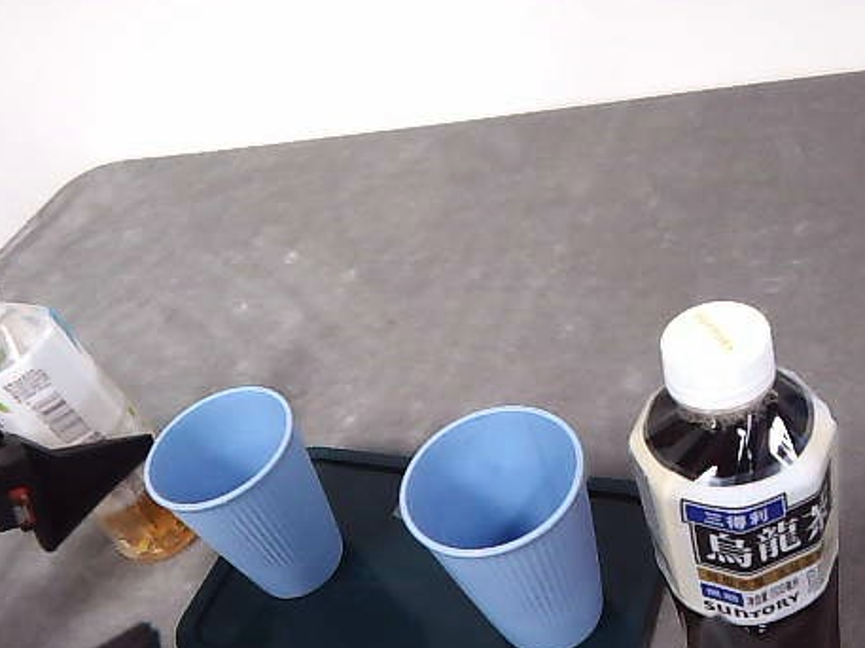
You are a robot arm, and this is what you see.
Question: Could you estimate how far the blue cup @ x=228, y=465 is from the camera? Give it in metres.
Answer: It's about 0.480 metres away.

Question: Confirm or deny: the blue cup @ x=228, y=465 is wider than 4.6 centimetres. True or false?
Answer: True.

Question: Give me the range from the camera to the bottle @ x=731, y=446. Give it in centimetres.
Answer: Its depth is about 25.1 centimetres.

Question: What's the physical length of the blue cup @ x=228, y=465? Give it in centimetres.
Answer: Around 11.9 centimetres, longest side.

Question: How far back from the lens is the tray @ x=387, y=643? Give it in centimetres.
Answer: Roughly 45.3 centimetres.

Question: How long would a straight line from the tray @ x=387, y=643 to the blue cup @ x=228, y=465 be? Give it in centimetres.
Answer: Roughly 13.3 centimetres in a straight line.

